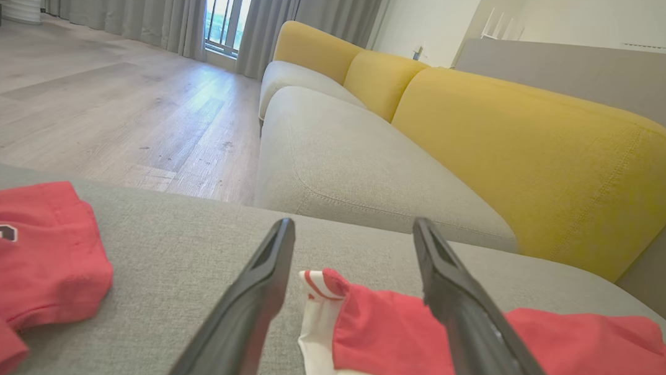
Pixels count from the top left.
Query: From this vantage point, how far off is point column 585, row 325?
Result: around 10.1 inches
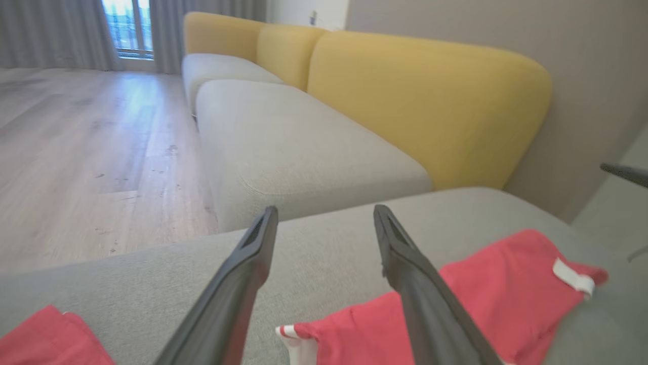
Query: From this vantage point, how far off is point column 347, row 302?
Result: around 9.9 inches
